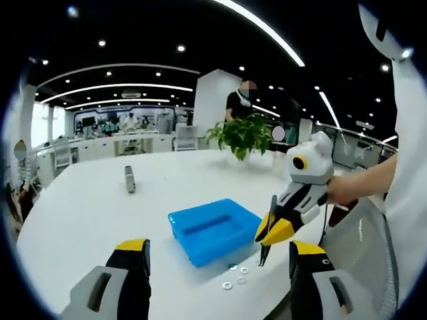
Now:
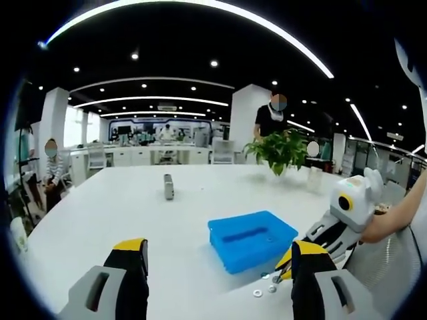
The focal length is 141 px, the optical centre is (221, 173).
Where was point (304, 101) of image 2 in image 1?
[271, 87]
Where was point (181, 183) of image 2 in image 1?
[143, 174]
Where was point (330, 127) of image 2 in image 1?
[297, 113]
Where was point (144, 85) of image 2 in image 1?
[109, 73]
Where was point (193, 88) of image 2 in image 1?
[158, 74]
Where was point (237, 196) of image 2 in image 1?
[200, 183]
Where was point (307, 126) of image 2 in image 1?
[273, 111]
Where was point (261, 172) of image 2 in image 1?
[224, 157]
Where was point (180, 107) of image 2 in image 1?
[144, 94]
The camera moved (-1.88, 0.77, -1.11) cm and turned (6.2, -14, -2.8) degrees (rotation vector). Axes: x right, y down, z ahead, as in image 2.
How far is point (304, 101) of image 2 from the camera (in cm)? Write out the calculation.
In image 1: (271, 87)
Lens distortion: too large to triangulate
Estimated depth ≈ 333.3 cm
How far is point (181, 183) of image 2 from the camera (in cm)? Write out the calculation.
In image 1: (143, 174)
Lens distortion: too large to triangulate
Estimated depth ≈ 69.0 cm
